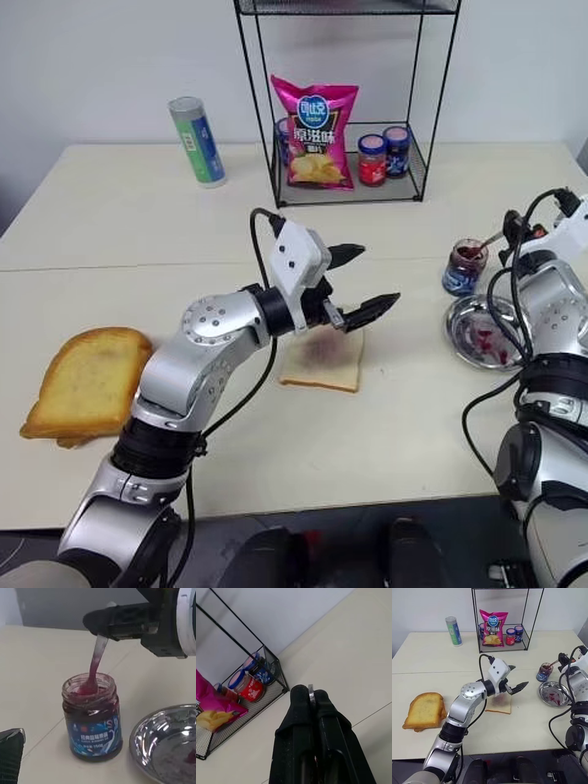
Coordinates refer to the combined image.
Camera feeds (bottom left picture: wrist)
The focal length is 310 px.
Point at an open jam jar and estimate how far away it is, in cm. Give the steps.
Location: (91, 716)
Edge pixels: (66, 719), (119, 715)
Apparent size = √((119 − 66)² + (719 − 715)²) = 53 px
Physical size ≈ 5.2 cm
Distance from the camera = focal length × physical size ÷ apparent size = 310 × 5.2 ÷ 53 = 30.4 cm
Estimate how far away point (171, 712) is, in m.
0.342
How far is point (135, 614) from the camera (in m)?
0.267
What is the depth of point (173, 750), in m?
0.315
